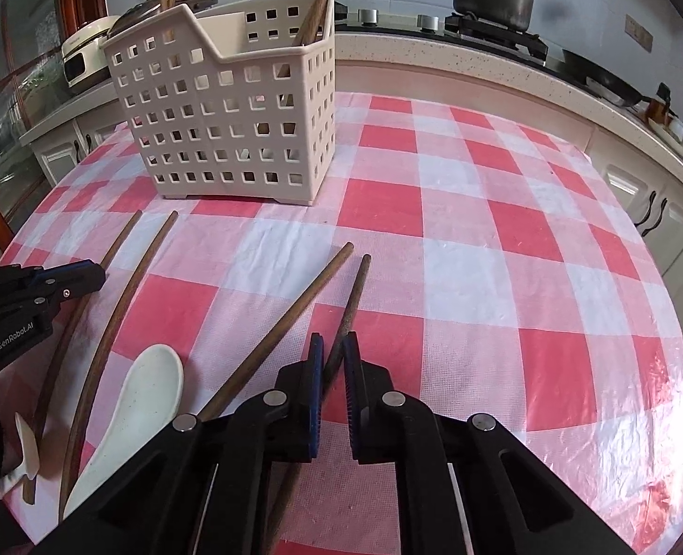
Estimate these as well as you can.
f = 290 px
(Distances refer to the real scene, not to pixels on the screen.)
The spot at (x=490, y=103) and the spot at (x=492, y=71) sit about 5.6 centimetres from each other.
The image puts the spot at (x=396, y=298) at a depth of 15.1 centimetres.
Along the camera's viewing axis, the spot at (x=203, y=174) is 18.5 centimetres out.
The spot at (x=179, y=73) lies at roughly 12.0 centimetres from the camera.
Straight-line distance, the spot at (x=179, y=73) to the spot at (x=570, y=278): 28.9 centimetres.
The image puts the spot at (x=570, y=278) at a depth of 15.9 centimetres.
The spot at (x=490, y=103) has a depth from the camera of 33.4 centimetres.
